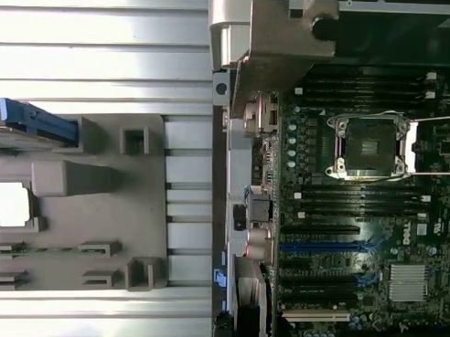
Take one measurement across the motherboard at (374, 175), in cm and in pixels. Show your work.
Physical span ~ 30.3 cm
Endpoints: (369, 329), (379, 70)
Span in pixels = sqrt((379 - 369)**2 + (329 - 70)**2) = 259 px
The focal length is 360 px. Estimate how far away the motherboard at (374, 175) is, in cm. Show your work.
Depth = focal length * physical span / span in pixels = 360 * 30.3 / 259 = 42.1 cm
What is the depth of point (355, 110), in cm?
40.7
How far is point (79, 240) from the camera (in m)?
0.428
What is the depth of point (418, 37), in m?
0.317
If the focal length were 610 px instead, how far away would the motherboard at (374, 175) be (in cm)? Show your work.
Depth = focal length * physical span / span in pixels = 610 * 30.3 / 259 = 71.4 cm
